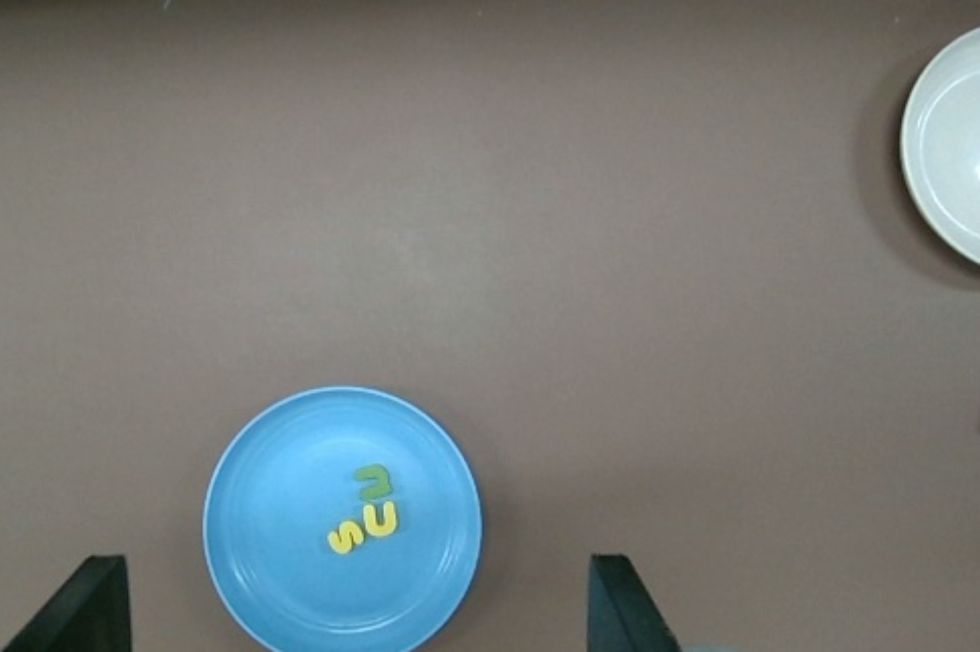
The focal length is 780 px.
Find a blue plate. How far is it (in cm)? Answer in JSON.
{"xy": [344, 464], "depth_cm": 57.6}
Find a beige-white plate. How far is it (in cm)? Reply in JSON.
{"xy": [972, 143], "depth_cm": 59.6}
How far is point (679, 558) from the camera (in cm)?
57.3
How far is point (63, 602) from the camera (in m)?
0.129
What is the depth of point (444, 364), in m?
0.590
